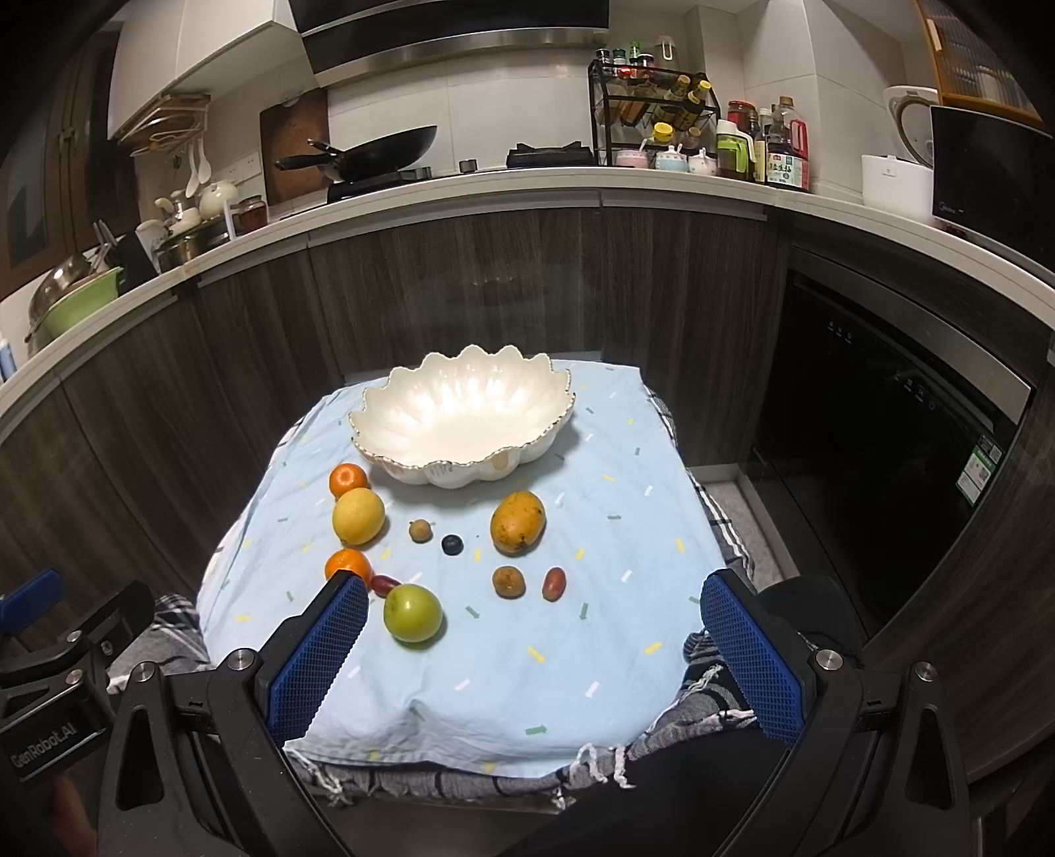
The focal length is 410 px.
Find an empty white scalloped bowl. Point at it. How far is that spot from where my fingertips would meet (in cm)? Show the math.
Where the fingertips would meet: pixel (536, 566), depth ≈ 12.9 cm
Empty white scalloped bowl: pixel (422, 439), depth ≈ 53.4 cm
Forward = object depth - fingertip depth = 53.4 - 12.9 = 40.5 cm
Right of the fingertips ≈ -14.9 cm
Down from the fingertips ≈ -5.7 cm
Total distance = sqrt(forward^2 + right^2 + down^2) = sqrt(40.5^2 + (-14.9)^2 + (-5.7)^2) = 43.5 cm
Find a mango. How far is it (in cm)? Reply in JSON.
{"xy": [518, 523], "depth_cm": 36.9}
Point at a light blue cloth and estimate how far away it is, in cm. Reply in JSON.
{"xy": [594, 633], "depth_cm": 30.0}
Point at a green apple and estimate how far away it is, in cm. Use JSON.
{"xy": [413, 612], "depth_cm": 28.8}
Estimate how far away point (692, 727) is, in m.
0.18
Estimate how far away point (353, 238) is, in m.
0.67
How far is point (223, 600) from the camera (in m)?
0.32
